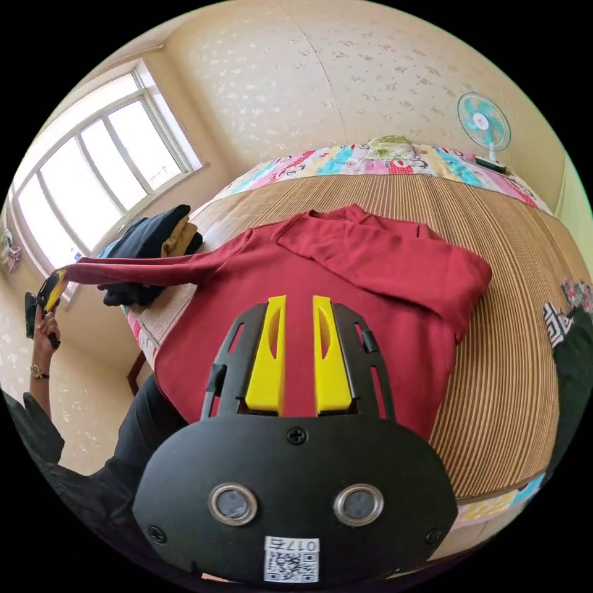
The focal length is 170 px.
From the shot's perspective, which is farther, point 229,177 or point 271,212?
point 229,177

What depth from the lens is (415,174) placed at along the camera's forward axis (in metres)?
0.497

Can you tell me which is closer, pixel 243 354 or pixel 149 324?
pixel 243 354

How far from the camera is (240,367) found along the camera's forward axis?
0.235ft

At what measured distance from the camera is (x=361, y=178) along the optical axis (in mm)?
574

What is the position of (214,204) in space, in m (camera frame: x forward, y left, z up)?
(1.011, 0.581, 0.690)

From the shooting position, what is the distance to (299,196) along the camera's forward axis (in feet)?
1.997

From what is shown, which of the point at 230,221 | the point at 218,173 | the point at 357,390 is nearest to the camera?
the point at 357,390

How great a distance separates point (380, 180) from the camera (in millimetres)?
528

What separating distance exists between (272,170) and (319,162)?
0.397 metres

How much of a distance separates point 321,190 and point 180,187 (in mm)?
1623

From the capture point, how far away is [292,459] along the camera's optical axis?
0.038m

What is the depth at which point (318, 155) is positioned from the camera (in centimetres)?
99.7

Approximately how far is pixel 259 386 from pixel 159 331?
0.529 m

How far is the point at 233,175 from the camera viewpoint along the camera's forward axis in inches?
63.81

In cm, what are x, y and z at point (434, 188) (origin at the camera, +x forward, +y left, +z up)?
(41.3, -48.3, 40.4)

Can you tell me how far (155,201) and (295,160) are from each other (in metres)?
1.344
